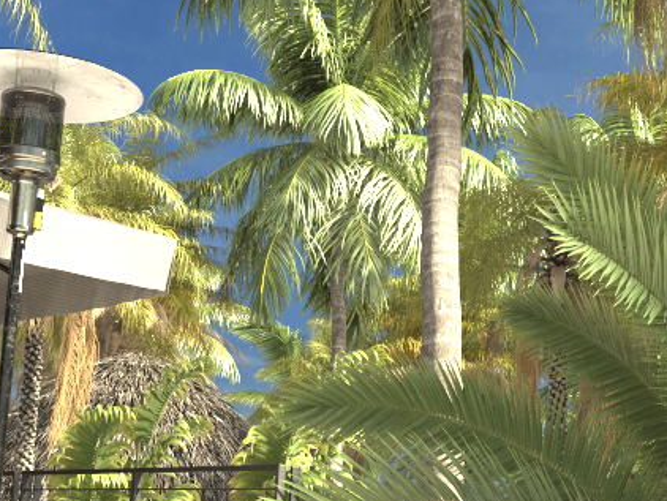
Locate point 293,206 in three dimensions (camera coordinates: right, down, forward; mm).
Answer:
(-816, -884, 28177)

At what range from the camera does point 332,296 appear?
30.4 m

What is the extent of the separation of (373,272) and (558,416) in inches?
925

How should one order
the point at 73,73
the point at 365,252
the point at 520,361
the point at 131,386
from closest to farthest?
the point at 73,73 → the point at 520,361 → the point at 131,386 → the point at 365,252

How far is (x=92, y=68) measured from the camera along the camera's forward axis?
14.3 feet

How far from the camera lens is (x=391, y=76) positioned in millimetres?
30603

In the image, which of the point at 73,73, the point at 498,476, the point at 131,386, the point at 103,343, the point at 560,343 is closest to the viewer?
the point at 73,73

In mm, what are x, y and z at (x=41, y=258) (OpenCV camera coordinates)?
(-1038, 28, 4958)

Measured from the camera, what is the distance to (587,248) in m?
4.43

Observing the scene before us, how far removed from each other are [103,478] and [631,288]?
9214 millimetres

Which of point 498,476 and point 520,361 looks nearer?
point 498,476

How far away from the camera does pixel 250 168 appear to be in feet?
100

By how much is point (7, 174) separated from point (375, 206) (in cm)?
2746

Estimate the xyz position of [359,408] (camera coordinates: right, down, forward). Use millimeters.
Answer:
(111, 677, 5984)

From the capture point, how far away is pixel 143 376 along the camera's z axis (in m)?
24.7

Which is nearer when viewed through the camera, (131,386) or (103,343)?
(131,386)

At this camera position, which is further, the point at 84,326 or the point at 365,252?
the point at 365,252

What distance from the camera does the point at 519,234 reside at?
20773 millimetres

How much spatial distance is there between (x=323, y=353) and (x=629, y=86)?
21.6 meters

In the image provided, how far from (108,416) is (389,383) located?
8.08 meters

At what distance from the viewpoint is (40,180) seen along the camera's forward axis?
443cm

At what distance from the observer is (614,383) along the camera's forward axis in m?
6.55

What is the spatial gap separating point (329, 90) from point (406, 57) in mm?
11790
